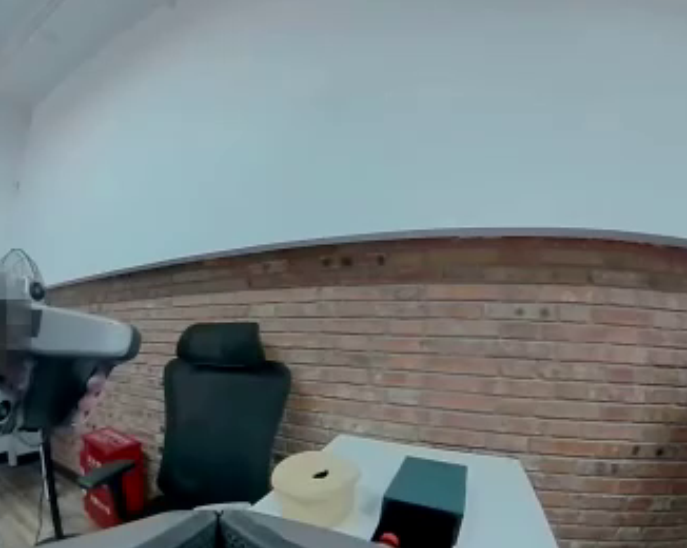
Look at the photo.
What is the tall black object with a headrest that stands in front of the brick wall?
It is an office chair.
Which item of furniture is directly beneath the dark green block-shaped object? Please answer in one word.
Table
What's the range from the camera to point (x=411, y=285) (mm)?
1184
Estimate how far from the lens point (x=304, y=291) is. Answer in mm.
1263
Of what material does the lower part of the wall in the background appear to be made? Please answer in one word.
Brick
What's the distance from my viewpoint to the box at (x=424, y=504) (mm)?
522
